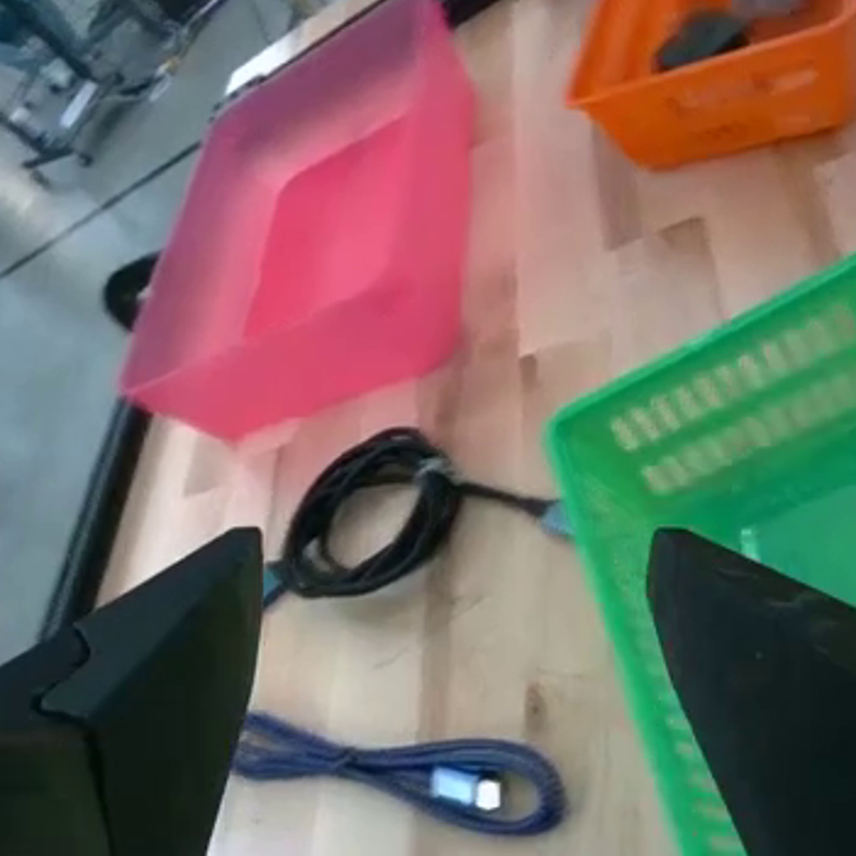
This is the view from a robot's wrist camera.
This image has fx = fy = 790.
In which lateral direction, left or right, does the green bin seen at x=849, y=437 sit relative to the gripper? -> right
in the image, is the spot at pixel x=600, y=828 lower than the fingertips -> yes
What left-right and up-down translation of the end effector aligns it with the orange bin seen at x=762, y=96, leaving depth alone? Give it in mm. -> 135 right / 71 up
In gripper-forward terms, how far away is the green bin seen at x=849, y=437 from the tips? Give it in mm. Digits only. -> 136
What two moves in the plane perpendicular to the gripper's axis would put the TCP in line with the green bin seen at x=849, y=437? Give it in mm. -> 135 right / 33 down
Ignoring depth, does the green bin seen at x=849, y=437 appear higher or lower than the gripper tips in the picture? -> higher
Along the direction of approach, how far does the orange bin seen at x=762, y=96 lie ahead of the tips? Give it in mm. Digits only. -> 234
